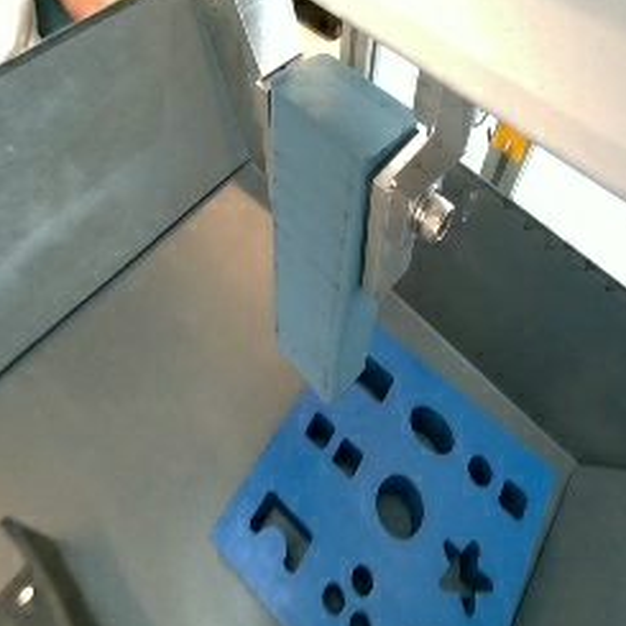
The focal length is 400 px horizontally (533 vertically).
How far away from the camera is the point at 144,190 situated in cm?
52.1

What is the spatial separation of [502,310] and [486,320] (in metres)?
0.020

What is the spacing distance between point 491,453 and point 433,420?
5.8 cm

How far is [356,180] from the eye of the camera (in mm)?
107

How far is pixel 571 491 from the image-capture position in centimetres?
40.0

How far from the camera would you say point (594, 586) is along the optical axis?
0.336m

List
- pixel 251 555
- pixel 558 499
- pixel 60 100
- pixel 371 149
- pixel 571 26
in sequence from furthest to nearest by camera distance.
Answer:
pixel 60 100, pixel 558 499, pixel 251 555, pixel 371 149, pixel 571 26

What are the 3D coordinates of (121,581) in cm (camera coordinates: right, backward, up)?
(-17.7, -36.5, -18.6)

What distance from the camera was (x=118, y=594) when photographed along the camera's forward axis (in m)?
0.361

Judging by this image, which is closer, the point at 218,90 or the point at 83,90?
the point at 83,90

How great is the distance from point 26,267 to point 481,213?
0.506m

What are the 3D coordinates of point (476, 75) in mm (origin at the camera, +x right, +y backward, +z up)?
(30, -72, 33)

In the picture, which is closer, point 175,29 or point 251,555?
point 251,555

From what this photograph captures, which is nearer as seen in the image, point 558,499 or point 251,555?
point 251,555

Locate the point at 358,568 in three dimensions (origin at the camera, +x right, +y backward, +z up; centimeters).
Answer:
(3.9, -33.8, -16.3)

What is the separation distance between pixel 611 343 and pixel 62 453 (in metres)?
0.542

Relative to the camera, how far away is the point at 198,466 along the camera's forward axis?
0.411 meters

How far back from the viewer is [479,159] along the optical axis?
493 mm

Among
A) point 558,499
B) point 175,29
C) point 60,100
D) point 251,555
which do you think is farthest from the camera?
point 175,29

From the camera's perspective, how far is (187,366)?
45.8cm

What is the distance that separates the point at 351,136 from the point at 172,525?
0.369 meters

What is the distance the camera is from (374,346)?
419 millimetres

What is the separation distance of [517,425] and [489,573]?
5.91 inches
